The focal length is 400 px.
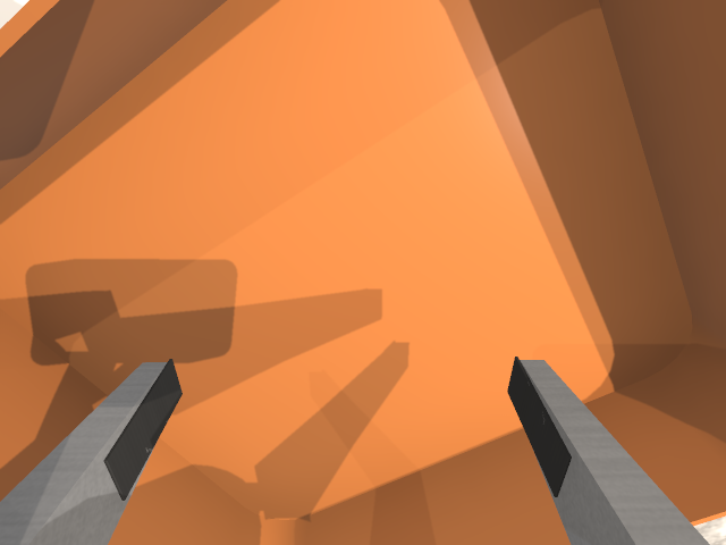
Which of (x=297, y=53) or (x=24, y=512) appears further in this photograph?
(x=297, y=53)

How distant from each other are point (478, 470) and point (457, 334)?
0.07 meters

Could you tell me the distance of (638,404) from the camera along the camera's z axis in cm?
17.4

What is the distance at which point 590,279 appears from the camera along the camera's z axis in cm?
15.7

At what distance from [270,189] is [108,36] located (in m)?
0.06

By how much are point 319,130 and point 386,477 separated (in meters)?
0.18

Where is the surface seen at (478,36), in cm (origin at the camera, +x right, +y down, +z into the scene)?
(3.5, -7.1, 12.0)

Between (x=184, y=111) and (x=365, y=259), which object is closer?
(x=184, y=111)

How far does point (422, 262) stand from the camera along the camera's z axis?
15.4 centimetres

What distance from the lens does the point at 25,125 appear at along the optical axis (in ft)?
0.34

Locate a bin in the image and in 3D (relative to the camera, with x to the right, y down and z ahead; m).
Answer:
(364,253), at (0.001, -0.007, 0.152)

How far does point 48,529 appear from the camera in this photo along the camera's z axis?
0.212 feet

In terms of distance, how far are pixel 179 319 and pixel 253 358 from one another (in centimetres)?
3.5

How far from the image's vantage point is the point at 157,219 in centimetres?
14.5

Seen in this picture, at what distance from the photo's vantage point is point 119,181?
13.9 cm

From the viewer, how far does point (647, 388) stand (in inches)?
6.96

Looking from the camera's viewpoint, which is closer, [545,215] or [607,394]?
[545,215]

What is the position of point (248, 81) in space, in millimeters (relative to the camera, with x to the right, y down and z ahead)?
(-36, -60, 125)
